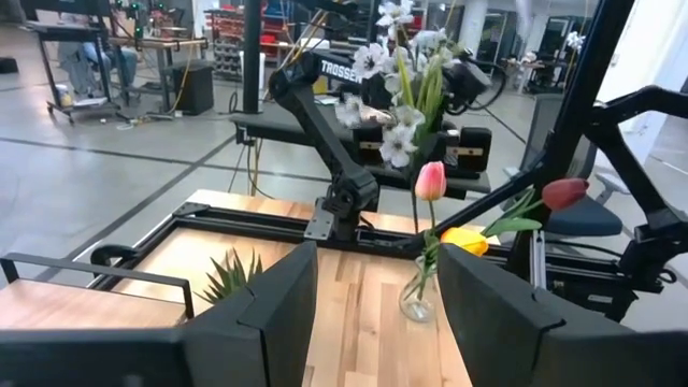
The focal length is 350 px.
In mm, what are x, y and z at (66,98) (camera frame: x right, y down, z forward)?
(-3000, -1052, 3677)

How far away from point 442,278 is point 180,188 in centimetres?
285.2

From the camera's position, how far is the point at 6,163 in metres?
2.674

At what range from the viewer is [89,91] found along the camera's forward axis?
12.227 ft

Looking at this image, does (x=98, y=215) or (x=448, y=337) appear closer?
(x=448, y=337)

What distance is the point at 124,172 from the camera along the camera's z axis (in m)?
2.775

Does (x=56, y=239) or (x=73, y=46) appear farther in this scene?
(x=73, y=46)

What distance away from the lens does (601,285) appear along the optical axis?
767 mm

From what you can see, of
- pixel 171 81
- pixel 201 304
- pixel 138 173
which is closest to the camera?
pixel 201 304

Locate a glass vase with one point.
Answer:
(417, 303)

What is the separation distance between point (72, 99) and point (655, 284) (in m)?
4.777

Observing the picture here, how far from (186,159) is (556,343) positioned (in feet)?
11.274

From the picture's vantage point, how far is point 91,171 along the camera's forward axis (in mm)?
2728

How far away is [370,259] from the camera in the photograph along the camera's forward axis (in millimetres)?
756

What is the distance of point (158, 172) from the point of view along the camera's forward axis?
284.5cm

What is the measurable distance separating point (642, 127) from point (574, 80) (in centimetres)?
396.6

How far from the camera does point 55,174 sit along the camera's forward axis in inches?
102.55

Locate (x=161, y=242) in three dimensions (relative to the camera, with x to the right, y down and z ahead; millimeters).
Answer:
(-380, 94, 710)
